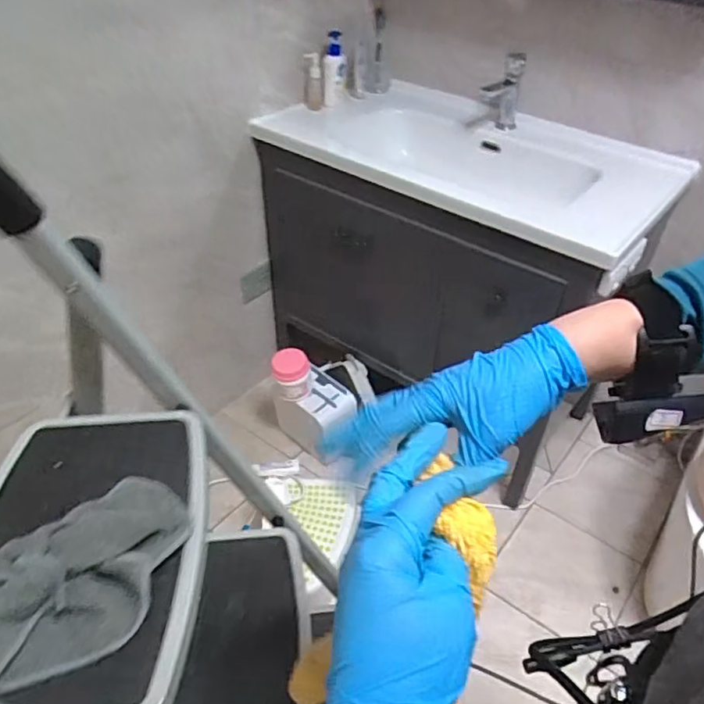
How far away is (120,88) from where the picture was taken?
43.18 inches

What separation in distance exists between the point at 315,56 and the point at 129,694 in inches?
49.78

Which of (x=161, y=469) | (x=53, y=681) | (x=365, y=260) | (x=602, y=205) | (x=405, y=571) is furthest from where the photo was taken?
(x=365, y=260)

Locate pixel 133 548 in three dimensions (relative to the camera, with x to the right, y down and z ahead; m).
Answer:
(-0.172, 0.155, 0.463)

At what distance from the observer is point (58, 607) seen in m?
0.434

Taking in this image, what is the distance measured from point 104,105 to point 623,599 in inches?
58.75

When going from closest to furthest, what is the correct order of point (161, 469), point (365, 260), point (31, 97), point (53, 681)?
point (53, 681)
point (161, 469)
point (31, 97)
point (365, 260)

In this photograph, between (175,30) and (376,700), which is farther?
(175,30)

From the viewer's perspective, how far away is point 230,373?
1.625 metres

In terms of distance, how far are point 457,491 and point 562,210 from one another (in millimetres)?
1067

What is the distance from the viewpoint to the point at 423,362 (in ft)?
4.790

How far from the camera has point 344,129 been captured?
4.461 ft

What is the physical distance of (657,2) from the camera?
1061 mm

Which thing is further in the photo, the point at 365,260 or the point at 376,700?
the point at 365,260

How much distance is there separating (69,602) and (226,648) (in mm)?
283

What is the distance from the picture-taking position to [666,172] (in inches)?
47.83

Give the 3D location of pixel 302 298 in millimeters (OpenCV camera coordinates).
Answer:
(-129, -139, 1585)

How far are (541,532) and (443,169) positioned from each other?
910mm

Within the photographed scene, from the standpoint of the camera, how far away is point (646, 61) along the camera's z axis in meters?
1.166

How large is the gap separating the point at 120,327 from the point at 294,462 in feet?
3.636

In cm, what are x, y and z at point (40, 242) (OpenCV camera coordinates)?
(-25.4, -8.8, 49.9)

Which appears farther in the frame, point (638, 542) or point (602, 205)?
point (638, 542)

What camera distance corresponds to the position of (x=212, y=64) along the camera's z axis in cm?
119.7
